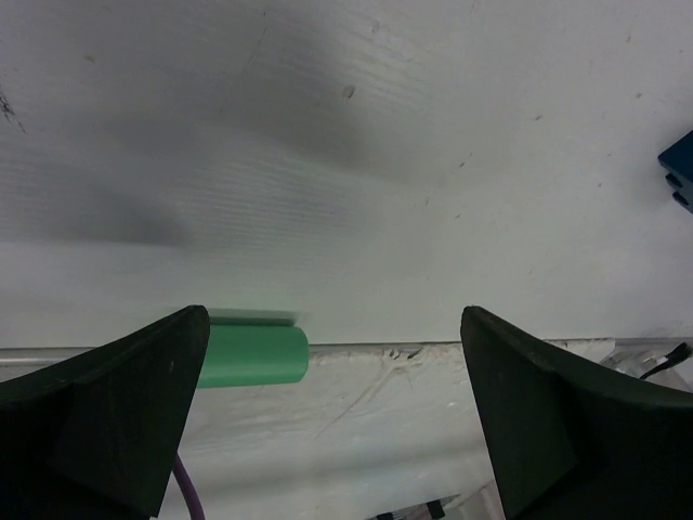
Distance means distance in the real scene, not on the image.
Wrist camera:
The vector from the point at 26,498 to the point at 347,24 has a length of 13.2 centimetres.
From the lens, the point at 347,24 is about 12.3 centimetres away.
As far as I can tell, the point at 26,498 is 6.9 centimetres from the camera.
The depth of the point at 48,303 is 15.8 centimetres.
